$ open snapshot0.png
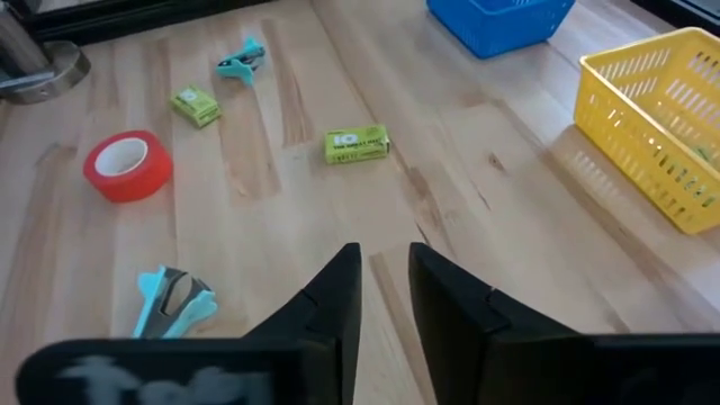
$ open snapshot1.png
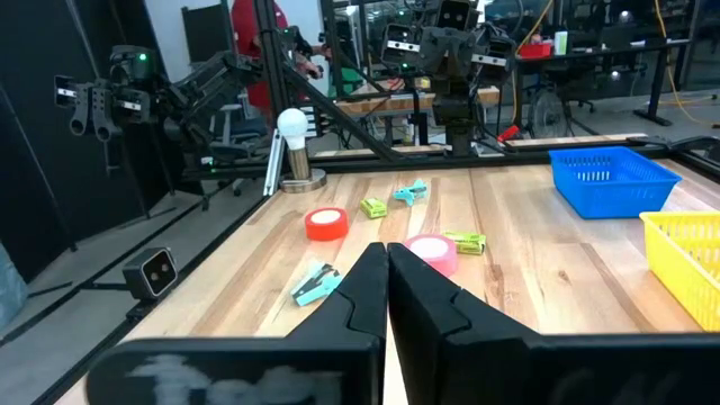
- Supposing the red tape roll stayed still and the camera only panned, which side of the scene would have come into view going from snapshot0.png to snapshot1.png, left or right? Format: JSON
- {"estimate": "left"}
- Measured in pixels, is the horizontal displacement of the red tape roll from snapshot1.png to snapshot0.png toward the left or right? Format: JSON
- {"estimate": "left"}
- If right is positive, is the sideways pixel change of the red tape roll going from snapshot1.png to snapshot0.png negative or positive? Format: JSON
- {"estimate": "negative"}
